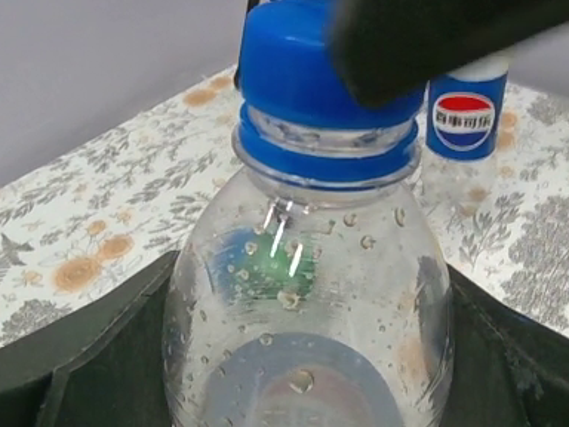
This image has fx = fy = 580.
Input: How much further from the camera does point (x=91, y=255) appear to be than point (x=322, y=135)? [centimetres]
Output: about 45.3 centimetres
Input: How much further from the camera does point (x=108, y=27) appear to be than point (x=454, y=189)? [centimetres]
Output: about 15.7 centimetres
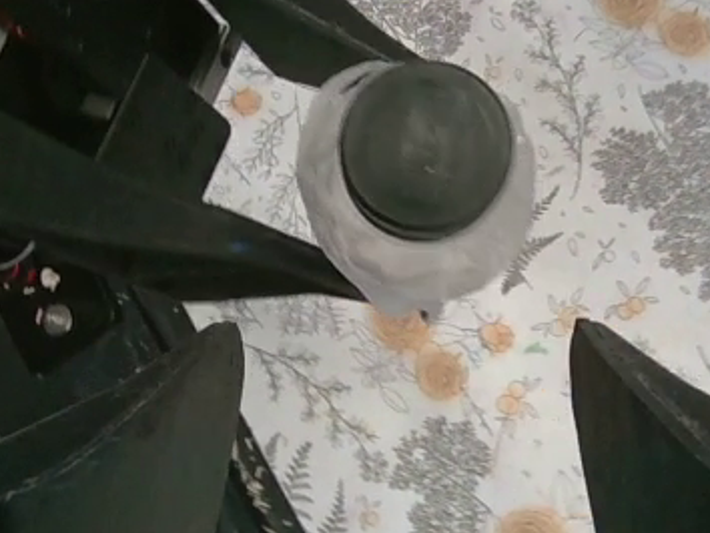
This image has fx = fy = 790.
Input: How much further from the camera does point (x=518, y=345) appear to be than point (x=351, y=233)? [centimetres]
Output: about 28.5 centimetres
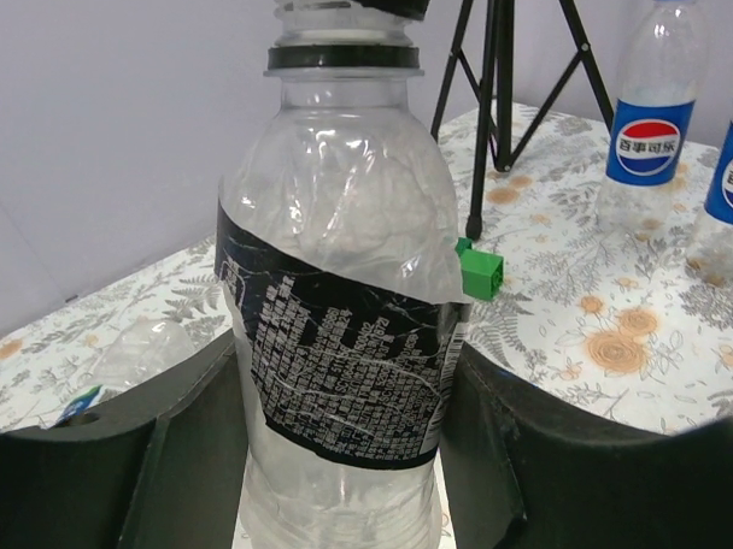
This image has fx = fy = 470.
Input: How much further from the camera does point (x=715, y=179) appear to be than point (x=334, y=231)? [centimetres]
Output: about 29.7 centimetres
